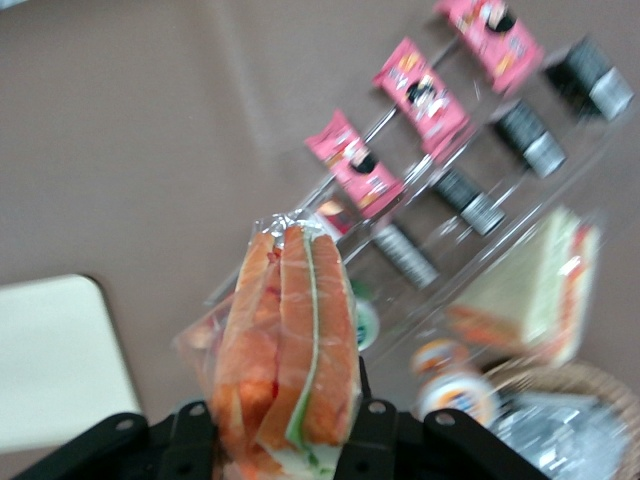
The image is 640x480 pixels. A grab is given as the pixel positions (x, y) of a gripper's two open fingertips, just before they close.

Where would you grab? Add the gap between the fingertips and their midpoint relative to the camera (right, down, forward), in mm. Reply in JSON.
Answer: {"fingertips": [[440, 219], [479, 180]], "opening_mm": 54, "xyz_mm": [140, -42, 399]}

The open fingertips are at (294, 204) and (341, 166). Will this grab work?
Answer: No

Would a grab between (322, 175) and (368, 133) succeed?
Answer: Yes

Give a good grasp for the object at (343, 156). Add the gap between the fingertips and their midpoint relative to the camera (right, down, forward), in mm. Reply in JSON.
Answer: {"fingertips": [[332, 185], [375, 147]], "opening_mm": 70, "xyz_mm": [36, -92, 476]}

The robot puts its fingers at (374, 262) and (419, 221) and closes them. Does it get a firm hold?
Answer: Yes

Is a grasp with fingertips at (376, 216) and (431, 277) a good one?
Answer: No

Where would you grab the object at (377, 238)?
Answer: [[382, 265], [422, 232]]

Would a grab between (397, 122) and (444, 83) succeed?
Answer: Yes

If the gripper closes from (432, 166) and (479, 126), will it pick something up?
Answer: No

